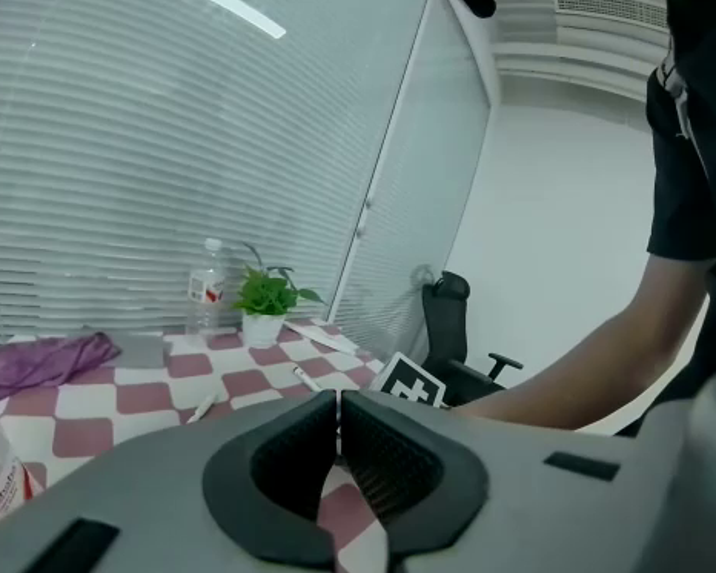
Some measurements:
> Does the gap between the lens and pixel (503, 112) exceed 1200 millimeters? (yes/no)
yes
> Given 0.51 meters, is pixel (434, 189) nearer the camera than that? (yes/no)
no
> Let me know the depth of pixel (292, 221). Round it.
Roughly 61 centimeters.
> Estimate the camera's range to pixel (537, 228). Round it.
The camera is 146 centimeters from pixel (537, 228).
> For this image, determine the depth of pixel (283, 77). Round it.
I'd estimate 42 centimeters.
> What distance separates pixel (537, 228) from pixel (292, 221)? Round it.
Approximately 174 centimeters.
